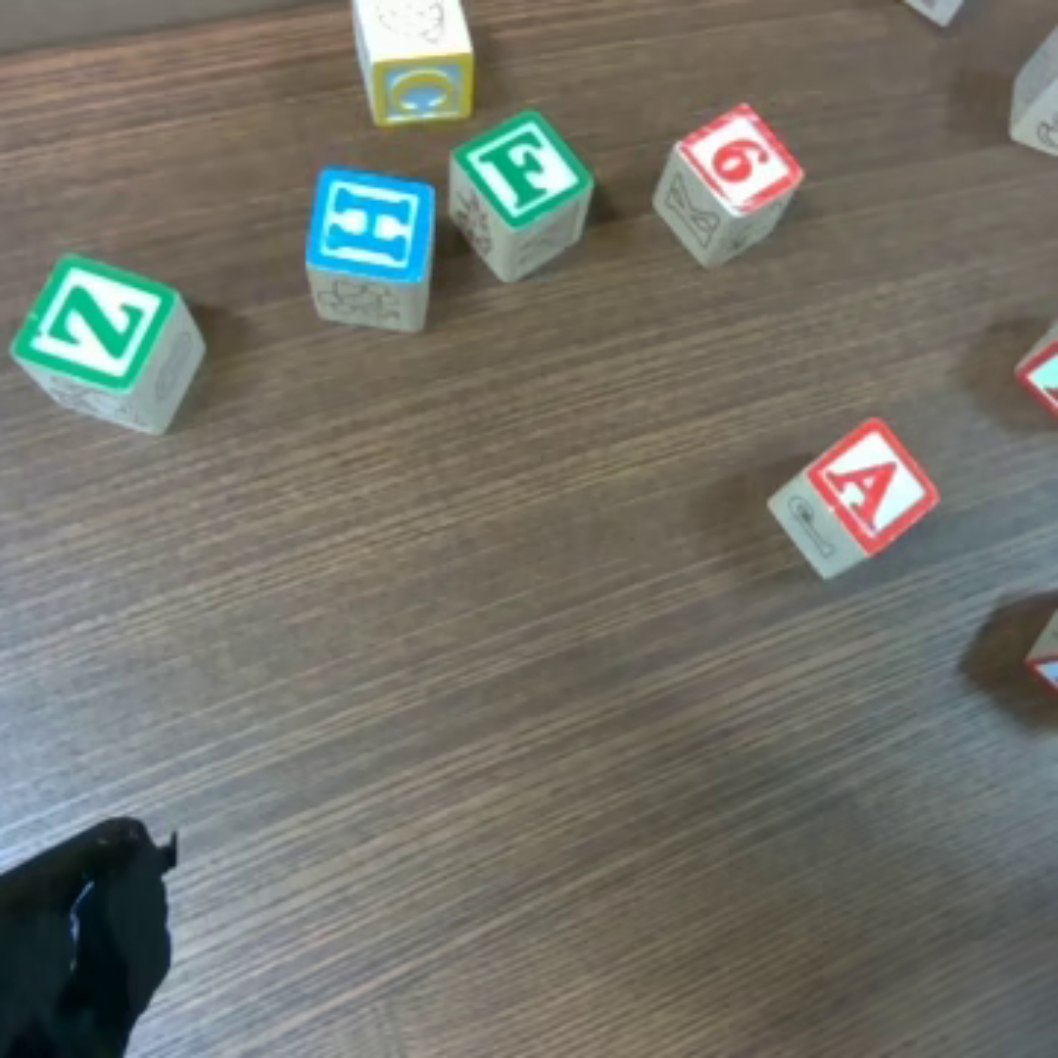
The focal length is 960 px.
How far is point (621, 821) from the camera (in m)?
0.250
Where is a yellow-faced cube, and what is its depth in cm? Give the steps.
Pixel: (421, 63)
Opposite edges: (362, 63), (471, 63)
Size in the image = 471 - 362 = 109 px
Actual size ~ 3.0 cm
Depth = focal length * actual size / size in the image = 960 * 3.0 / 109 = 26.4 cm
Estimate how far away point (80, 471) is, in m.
0.245
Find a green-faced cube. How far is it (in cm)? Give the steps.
Pixel: (521, 177)
Opposite edges: (477, 140), (560, 247)
Size in the image = sqrt((560 - 477)**2 + (247 - 140)**2) = 135 px
Actual size ~ 3.6 cm
Depth = focal length * actual size / size in the image = 960 * 3.6 / 135 = 25.6 cm
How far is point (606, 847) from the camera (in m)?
0.247
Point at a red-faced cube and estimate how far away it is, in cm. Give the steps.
Pixel: (730, 174)
Opposite edges: (673, 231), (778, 142)
Size in the image = sqrt((778 - 673)**2 + (231 - 142)**2) = 138 px
Actual size ~ 4.0 cm
Depth = focal length * actual size / size in the image = 960 * 4.0 / 138 = 27.8 cm
